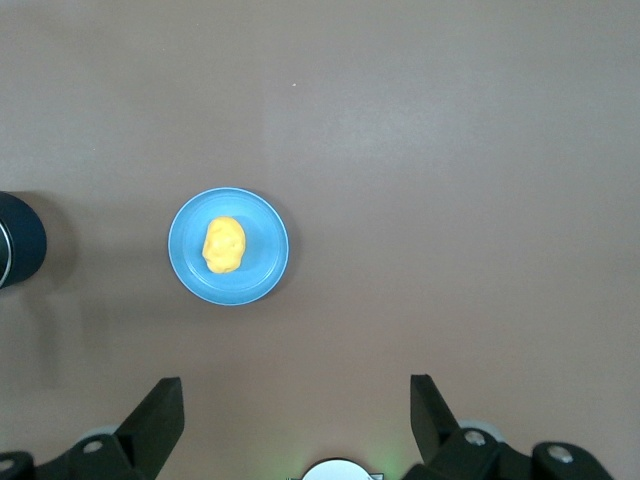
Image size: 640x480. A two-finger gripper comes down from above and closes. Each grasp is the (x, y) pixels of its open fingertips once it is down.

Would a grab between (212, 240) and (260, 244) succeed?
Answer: No

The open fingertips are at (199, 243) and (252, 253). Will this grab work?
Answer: Yes

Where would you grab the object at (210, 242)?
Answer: [[200, 240], [252, 249]]

